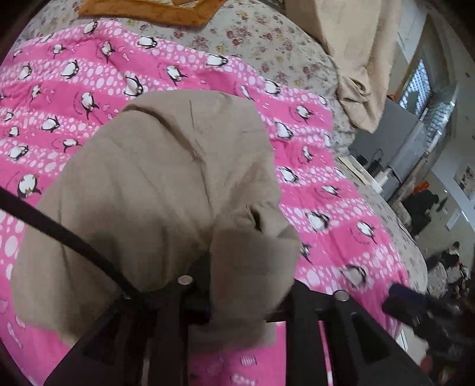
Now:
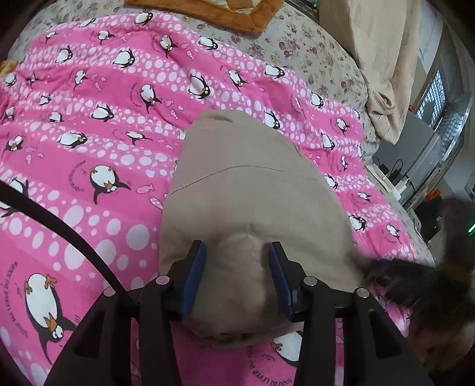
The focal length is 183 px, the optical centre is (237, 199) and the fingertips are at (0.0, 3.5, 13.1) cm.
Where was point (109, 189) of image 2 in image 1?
[27, 194]
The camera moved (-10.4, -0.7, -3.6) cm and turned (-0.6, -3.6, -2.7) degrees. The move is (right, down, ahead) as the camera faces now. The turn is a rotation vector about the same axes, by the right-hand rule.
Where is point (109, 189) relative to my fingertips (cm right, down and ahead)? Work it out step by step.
Match in image 1: (27, 194)
Lens distortion: too large to triangulate
Depth ≈ 14.6 cm
Right of the camera ≈ -12.5 cm
Down from the camera ≈ -1.0 cm
From the fingertips = (right, down, depth) - fingertips = (-12.5, -1.0, 14.6) - (0.0, 3.5, 13.1) = (-12.5, -4.5, 1.5) cm
Between the fingers? no
